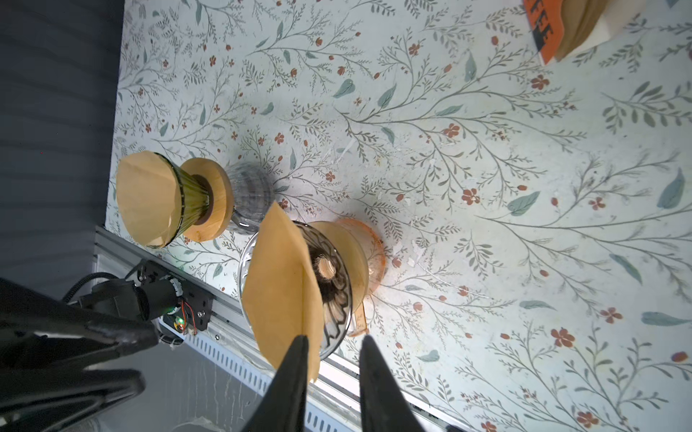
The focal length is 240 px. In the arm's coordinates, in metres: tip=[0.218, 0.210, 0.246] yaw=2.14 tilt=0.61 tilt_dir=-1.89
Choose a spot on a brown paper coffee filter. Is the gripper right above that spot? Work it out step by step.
Brown paper coffee filter: pixel (282, 297)
Spot straight below the gripper: (406, 251)
Gap right in the image ~ -0.059 m
Gap up in the image ~ -0.005 m
Image right, in the arm's axes = (cos(yaw), sin(yaw)) = (cos(2.14), sin(2.14)) = (-0.539, 0.842)
Image up, in the arm's axes = (-sin(yaw), cos(yaw)) = (-0.842, -0.539)
Move = gap right * image right + gap up * image up = -0.059 * (-0.539, 0.842) + (-0.005) * (-0.842, -0.539) = (0.036, -0.047) m
New position = tip + move = (0.218, 0.210) + (0.036, -0.047) = (0.254, 0.163) m
Length of the move = sqrt(0.036**2 + (-0.047)**2) = 0.059 m
Lined up (within 0.02 m)? 0.059 >= 0.02, so no
